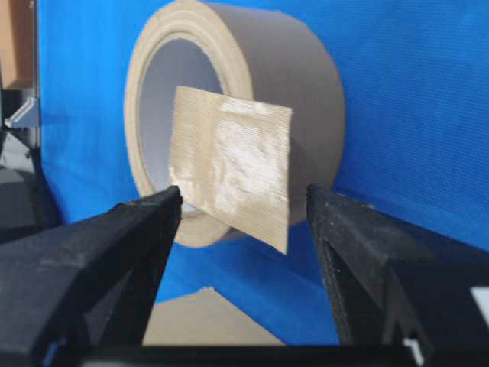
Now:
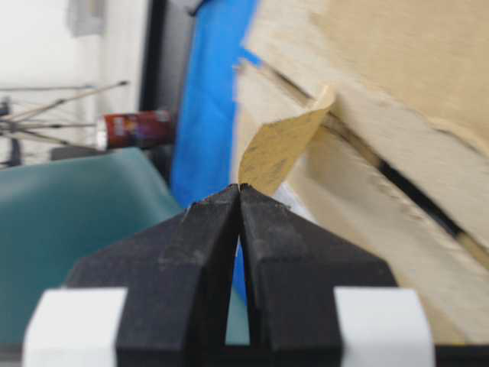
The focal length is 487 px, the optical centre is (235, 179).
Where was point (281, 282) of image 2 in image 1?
on the gripper
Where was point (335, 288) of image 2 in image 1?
moved
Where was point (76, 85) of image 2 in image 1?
out of view
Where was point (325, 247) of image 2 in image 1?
on the gripper
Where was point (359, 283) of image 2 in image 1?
on the gripper
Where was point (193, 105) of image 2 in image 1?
out of view
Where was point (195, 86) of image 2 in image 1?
out of view
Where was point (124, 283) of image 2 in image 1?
on the gripper
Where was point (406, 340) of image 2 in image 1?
out of view
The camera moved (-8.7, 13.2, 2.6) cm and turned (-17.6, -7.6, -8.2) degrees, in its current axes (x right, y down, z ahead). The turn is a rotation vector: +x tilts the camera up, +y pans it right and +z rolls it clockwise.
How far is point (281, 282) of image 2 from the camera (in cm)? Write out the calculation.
In image 1: it moves with the camera, so can't triangulate
Estimated depth ≈ 7.1 cm
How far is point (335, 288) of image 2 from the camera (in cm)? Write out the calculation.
In image 1: it moved, so can't triangulate
Estimated depth ≈ 7.0 cm
